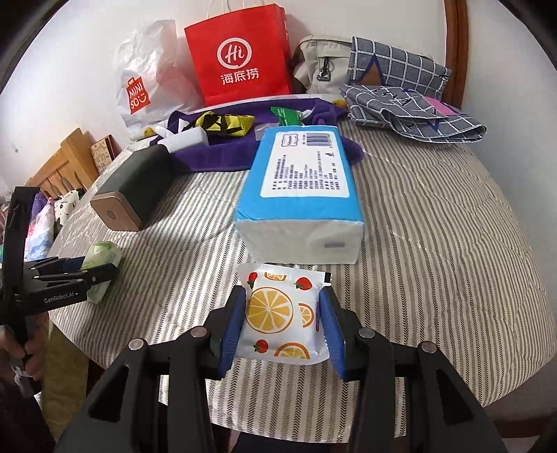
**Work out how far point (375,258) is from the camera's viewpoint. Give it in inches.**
around 7.0 inches

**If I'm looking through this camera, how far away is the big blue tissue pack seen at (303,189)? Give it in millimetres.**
around 152 millimetres

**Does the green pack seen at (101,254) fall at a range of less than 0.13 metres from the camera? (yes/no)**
no

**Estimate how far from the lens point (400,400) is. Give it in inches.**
around 4.1 inches

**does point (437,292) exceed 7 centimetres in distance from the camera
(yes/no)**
yes

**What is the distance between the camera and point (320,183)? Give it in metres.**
around 0.155 metres

